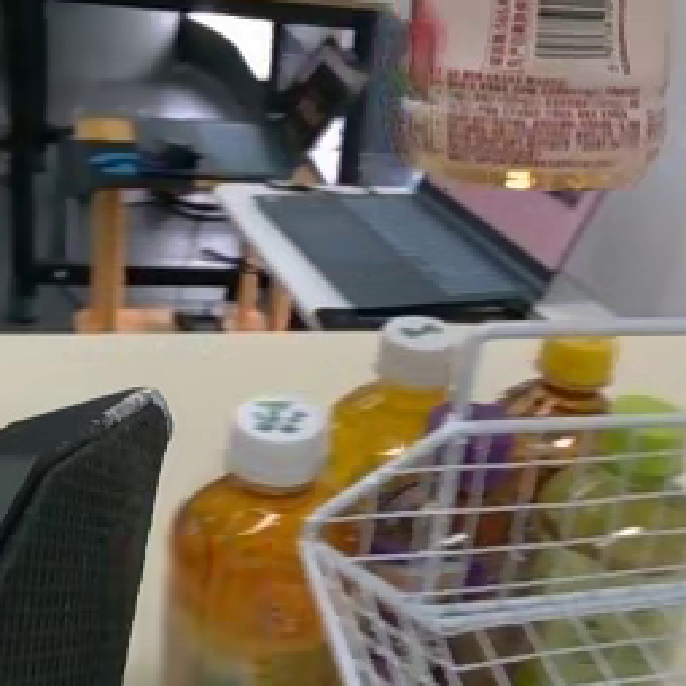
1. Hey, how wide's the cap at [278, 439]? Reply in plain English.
From the image, the width of the cap at [278, 439] is estimated at 28 mm.
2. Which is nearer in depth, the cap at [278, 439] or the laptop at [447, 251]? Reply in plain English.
Comparing the cap at [278, 439] with the laptop at [447, 251], the nearer to the camera is the cap.
